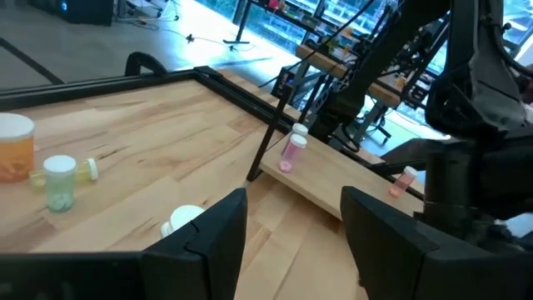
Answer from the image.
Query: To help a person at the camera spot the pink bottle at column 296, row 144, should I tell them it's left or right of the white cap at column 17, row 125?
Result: right
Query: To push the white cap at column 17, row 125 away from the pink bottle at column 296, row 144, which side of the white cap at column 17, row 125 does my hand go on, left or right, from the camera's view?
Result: right
